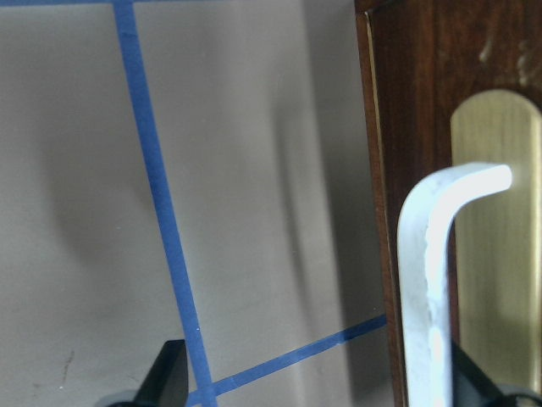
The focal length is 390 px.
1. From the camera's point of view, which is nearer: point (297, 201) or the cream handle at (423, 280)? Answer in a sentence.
Pretty sure it's the cream handle at (423, 280).
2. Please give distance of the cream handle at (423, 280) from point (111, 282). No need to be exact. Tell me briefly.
172 millimetres or so.
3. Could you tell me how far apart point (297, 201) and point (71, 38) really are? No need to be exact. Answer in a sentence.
I get 158 millimetres.
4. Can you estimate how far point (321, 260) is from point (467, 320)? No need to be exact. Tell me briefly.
About 126 millimetres apart.
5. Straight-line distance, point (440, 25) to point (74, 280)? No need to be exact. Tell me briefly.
Roughly 233 millimetres.
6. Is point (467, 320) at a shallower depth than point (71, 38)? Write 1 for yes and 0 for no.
1
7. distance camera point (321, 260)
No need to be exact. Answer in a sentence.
Point (321, 260) sits about 279 millimetres away.
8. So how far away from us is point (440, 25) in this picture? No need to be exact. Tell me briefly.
194 millimetres.
